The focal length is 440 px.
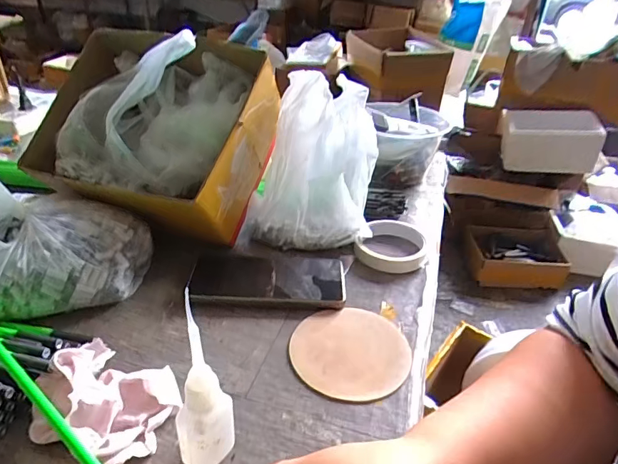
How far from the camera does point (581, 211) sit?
1656mm

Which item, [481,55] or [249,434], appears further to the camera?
[481,55]

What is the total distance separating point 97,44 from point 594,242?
1660mm

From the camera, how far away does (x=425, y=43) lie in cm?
151.1

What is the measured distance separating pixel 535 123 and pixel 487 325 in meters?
0.671

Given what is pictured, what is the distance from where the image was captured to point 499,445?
24.4cm

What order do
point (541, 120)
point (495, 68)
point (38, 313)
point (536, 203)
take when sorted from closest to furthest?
point (38, 313)
point (541, 120)
point (536, 203)
point (495, 68)

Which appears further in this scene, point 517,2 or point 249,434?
point 517,2

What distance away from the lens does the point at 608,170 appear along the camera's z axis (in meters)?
1.855

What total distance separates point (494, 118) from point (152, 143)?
1.649m

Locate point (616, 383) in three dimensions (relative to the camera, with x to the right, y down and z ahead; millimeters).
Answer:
(196, 97, 282)

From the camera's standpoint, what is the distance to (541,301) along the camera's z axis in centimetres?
152.9

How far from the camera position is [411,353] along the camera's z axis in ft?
1.314

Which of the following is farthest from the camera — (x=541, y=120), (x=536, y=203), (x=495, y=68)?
(x=495, y=68)

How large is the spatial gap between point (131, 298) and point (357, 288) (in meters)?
0.233

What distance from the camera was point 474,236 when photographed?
5.350 feet

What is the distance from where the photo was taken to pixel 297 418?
0.342 meters

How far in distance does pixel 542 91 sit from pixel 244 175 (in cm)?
137.0

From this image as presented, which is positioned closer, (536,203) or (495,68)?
(536,203)

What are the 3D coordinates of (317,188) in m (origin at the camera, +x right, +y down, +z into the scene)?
(0.010, -0.054, 0.548)

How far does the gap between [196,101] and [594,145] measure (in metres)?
1.431

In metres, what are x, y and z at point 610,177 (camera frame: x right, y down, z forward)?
(1.279, -0.232, 1.872)

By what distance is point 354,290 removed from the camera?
1.556 feet
